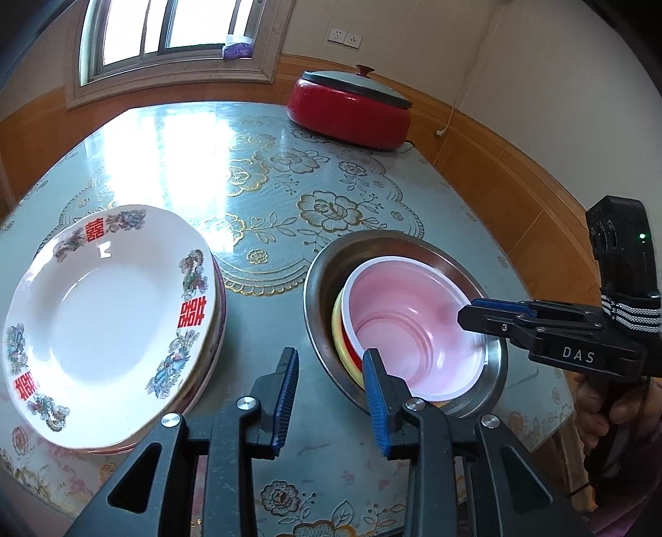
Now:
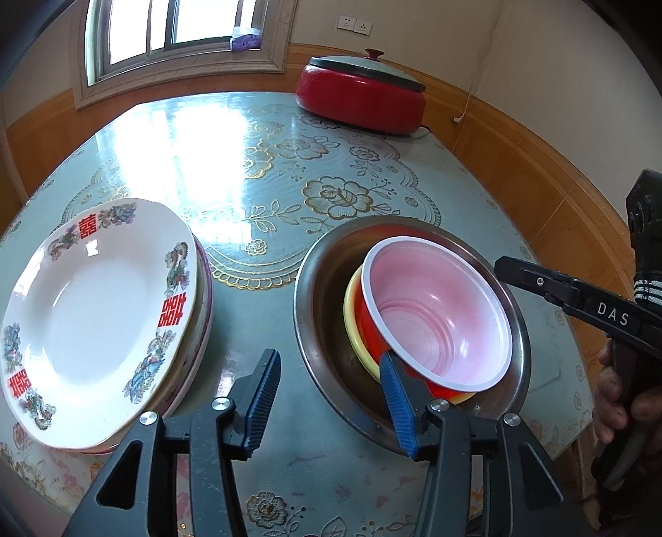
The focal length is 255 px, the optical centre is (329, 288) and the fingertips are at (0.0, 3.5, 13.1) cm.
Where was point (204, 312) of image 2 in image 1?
[220, 314]
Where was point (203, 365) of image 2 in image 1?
[219, 364]
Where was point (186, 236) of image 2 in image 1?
[200, 243]
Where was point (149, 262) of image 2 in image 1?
[162, 268]
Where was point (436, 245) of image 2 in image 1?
[419, 264]
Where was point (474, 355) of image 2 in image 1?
[450, 364]
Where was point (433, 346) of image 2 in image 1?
[415, 356]
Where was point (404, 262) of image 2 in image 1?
[390, 279]
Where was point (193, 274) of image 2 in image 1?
[211, 280]
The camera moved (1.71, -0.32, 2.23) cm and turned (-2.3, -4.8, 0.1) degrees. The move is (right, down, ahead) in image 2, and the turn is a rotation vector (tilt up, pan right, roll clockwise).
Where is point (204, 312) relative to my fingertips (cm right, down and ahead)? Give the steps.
Match in image 1: (220, 314)
Lens distortion: too large to triangulate
Estimated depth: about 13.7 cm
Right of the camera: about -7.4 cm
Down from the camera: about 1.4 cm
From the fingertips = (right, down, depth) - fingertips = (-7.4, 1.4, 13.7) - (0.0, 3.5, 13.1) = (-7.4, -2.1, 0.6) cm
Between the fingers? no
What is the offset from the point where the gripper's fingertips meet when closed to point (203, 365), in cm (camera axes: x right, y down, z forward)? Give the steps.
Match in image 1: (219, 364)
Lens distortion: noticeable, but triangulation still works here
Without the rotation = (219, 364) rotated by (2.3, 4.8, -0.1) degrees = (245, 351)
Shift in x = 245 - 203 = 42 px
Pixels from centre = 245 - 329 = -84 px
Depth = (focal length * move right - pixels from centre * move ahead) / shift = (255 * 1.71 - (-84) * 2.23) / 42 = (436.05 - (-187.32)) / 42 = 623.37 / 42 = 14.8 cm
Right of the camera: about -8.3 cm
Down from the camera: about 5.1 cm
From the fingertips = (right, down, depth) - fingertips = (-8.3, 5.1, 14.8) - (0.0, 3.5, 13.1) = (-8.3, 1.6, 1.7) cm
Between the fingers? no
